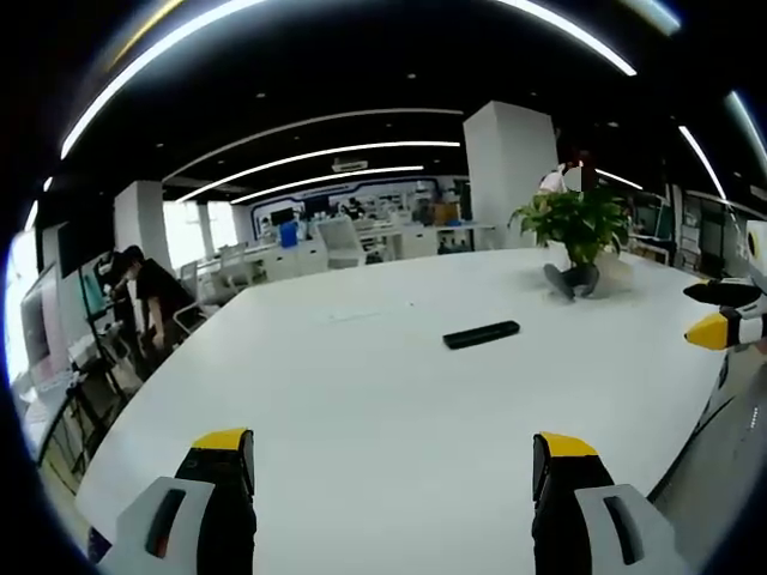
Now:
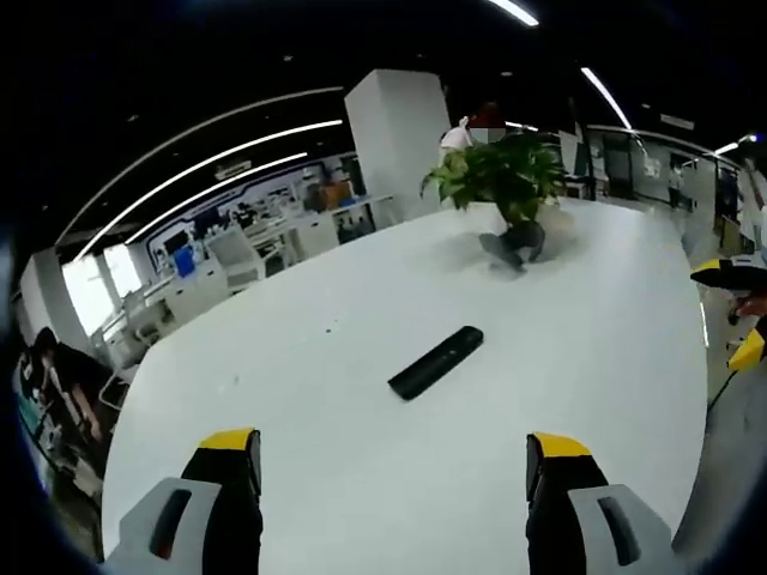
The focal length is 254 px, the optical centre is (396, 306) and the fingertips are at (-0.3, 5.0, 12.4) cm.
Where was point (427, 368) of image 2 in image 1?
[474, 336]
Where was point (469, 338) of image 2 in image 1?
[510, 327]
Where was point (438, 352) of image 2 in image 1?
[485, 329]
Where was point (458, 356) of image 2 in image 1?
[499, 334]
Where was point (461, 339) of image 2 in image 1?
[505, 327]
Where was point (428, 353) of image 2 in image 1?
[477, 328]
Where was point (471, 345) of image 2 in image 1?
[510, 331]
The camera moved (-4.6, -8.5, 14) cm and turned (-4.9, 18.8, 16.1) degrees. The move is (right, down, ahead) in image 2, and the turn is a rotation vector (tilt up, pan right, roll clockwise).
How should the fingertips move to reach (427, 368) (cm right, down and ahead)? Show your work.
Match in image 1: (474, 336)
Lens distortion: small
Corrected for the turn = (474, 336) rotated by (4.9, -18.8, -16.1) degrees = (391, 303)
Shift in y = 303 − 368 = -65 px
Pixels from centre = 303 − 306 = -3 px
Depth = (focal length × move down − pixels from centre × move ahead) ÷ shift = (254 × (-8.5) − (-3) × 14) ÷ (-65) = (-2159 − (-42)) ÷ (-65) = -2117 ÷ (-65) = 32.6 cm
Right of the camera ≈ 4.1 cm
Down from the camera ≈ 8.2 cm
Offset = (right, down, depth) − fingertips = (4.1, 8.2, 32.6) − (-0.3, 5.0, 12.4) = (4.4, 3.2, 20.2) cm
Would closing now pinch that exact spot? no
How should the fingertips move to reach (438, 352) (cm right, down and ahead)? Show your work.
Match in image 1: (485, 329)
Lens distortion: small
Corrected for the turn = (485, 329) rotated by (4.9, -18.8, -16.1) degrees = (399, 294)
Shift in y = 294 − 352 = -58 px
Pixels from centre = 294 − 306 = -12 px
Depth = (focal length × move down − pixels from centre × move ahead) ÷ shift = (254 × (-8.5) − (-12) × 14) ÷ (-58) = (-2159 − (-168)) ÷ (-58) = -1991 ÷ (-58) = 34.3 cm
Right of the camera = (x − centre x) × depth ÷ focal length = (438 − 396) × 34.3 ÷ 254 = 5.7 cm
Down from the camera = (y − centre y) × depth ÷ focal length = (352 − 306) × 34.3 ÷ 254 = 6.2 cm
Offset = (right, down, depth) − fingertips = (5.7, 6.2, 34.3) − (-0.3, 5.0, 12.4) = (6.0, 1.2, 21.9) cm
Would closing now pinch that exact spot? no
